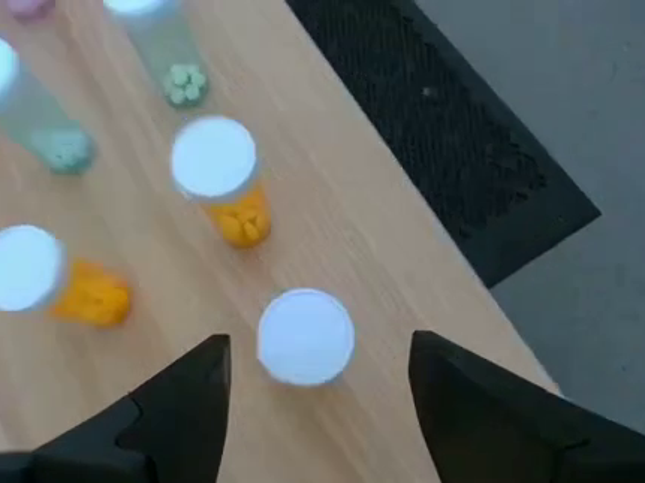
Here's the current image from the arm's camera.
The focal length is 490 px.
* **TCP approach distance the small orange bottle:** 2.1 cm
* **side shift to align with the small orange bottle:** left by 0.3 cm
